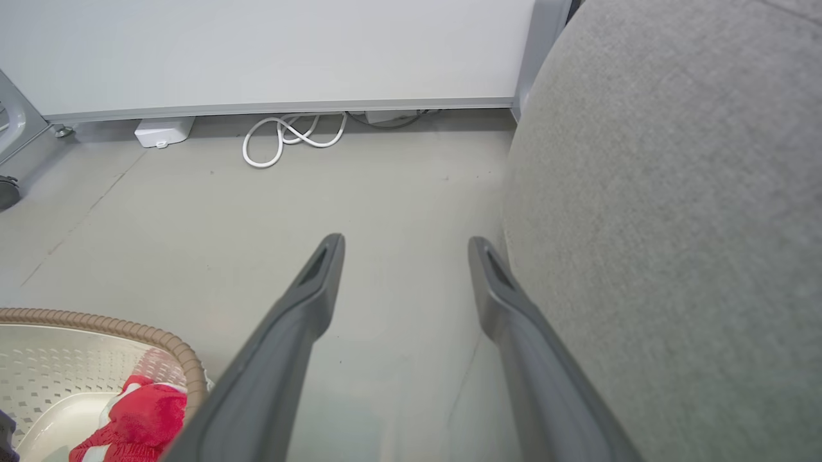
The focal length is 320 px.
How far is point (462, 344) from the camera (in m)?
0.36
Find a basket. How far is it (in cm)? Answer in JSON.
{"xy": [128, 330], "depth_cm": 21.1}
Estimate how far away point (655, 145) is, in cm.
11.9
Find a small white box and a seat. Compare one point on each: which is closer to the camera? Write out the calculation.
Small white box: at (163, 131), depth ≈ 62.0 cm
Seat: at (674, 225), depth ≈ 10.5 cm
Compare the depths: 10.5 < 62.0
Closer to the camera: seat
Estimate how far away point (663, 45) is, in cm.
12.7
